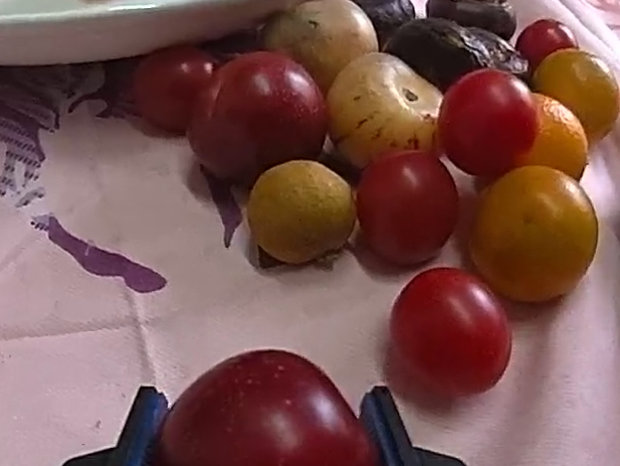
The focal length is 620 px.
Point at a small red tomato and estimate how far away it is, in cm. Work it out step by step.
Position in the image: (446, 328)
Edge pixels: (450, 267), (450, 396)
Apparent size = 396 - 267 = 129 px
Physical size: about 3.0 cm
Depth = focal length * physical size / apparent size = 620 * 3.0 / 129 = 14.4 cm
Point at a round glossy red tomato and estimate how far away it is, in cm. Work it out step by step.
Position in the image: (407, 201)
Edge pixels: (407, 151), (407, 265)
Apparent size = 265 - 151 = 114 px
Physical size: about 3.1 cm
Depth = focal length * physical size / apparent size = 620 * 3.1 / 114 = 16.9 cm
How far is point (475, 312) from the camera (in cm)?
13.4
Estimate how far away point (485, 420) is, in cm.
14.1
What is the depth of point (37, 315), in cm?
15.7
